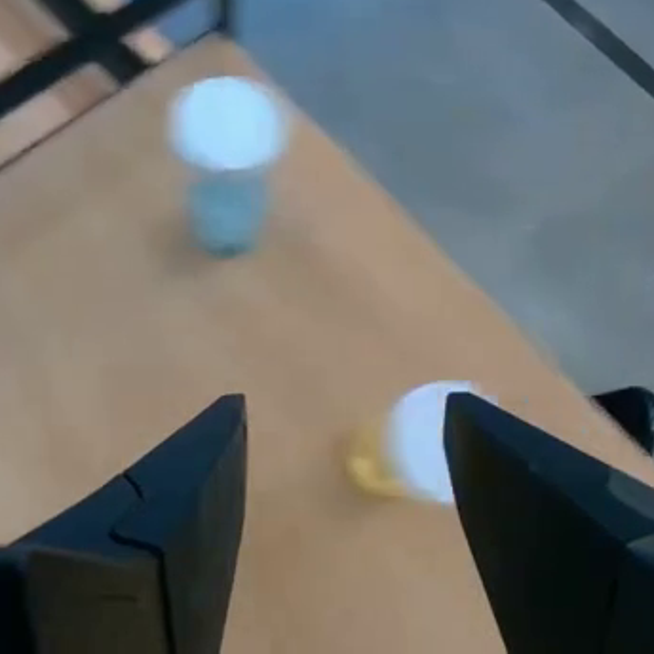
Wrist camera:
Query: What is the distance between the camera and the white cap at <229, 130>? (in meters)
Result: 0.147 meters
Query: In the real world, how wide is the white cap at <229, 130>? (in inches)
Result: 1.1 inches
